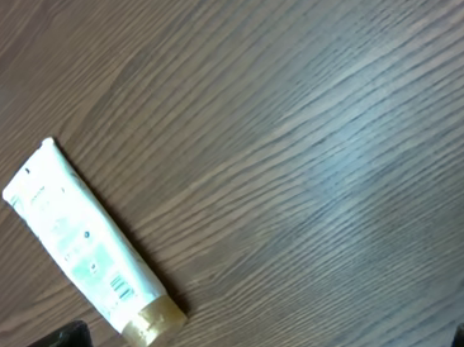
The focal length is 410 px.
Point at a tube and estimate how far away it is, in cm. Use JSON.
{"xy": [48, 195], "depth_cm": 36.6}
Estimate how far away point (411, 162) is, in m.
0.28
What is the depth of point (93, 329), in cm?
39.3
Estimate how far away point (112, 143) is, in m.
0.36
